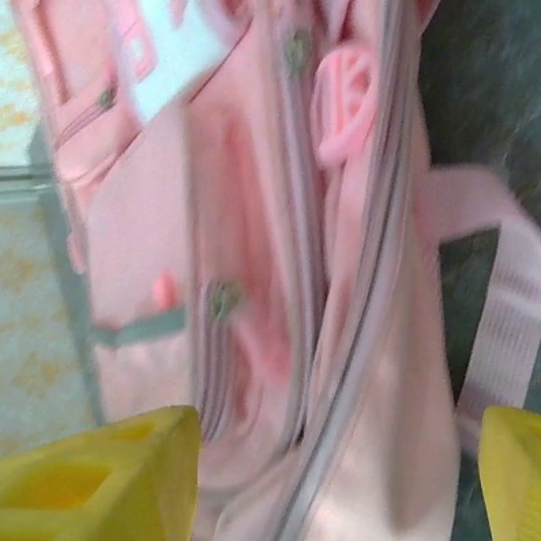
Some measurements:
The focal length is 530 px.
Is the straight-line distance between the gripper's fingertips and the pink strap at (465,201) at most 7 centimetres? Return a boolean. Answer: False
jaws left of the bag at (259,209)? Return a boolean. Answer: False
